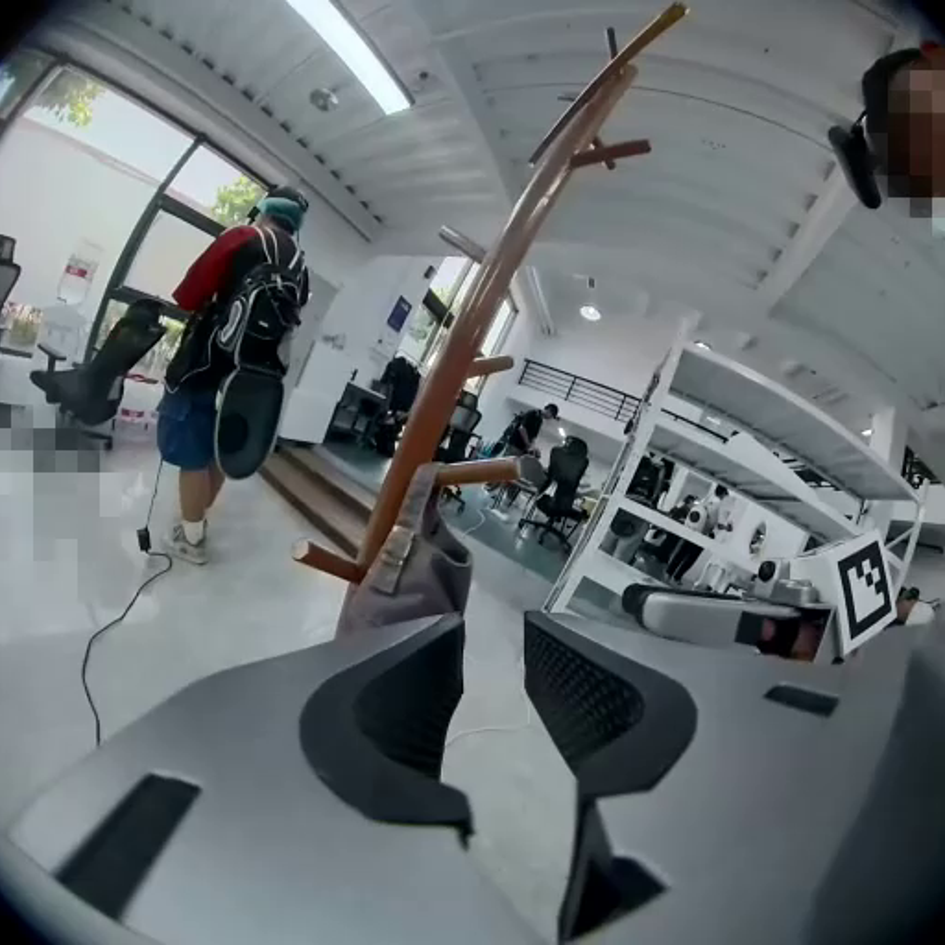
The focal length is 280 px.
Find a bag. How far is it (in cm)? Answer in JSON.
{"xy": [419, 576], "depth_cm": 20.7}
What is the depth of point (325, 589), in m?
1.260
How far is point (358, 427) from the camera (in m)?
3.730
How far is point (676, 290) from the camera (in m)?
1.624
